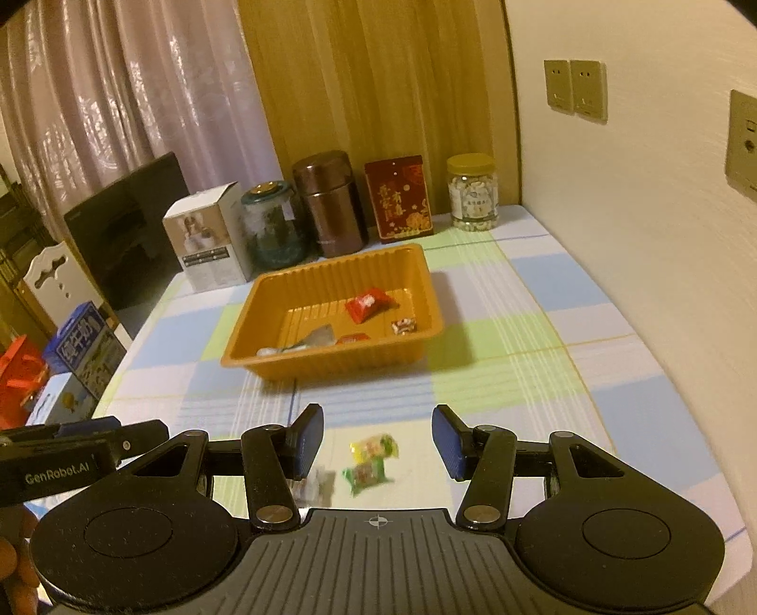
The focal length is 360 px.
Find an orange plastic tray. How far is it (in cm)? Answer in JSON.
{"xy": [331, 366], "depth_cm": 42.6}
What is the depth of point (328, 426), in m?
0.385
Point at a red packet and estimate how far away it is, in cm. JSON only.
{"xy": [369, 303], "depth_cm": 50.6}
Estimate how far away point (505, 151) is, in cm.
65.1
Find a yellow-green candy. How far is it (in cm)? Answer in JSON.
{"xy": [374, 446], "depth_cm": 34.1}
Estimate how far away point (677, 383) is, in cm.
30.6
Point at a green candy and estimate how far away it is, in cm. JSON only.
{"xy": [367, 474], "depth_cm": 31.7}
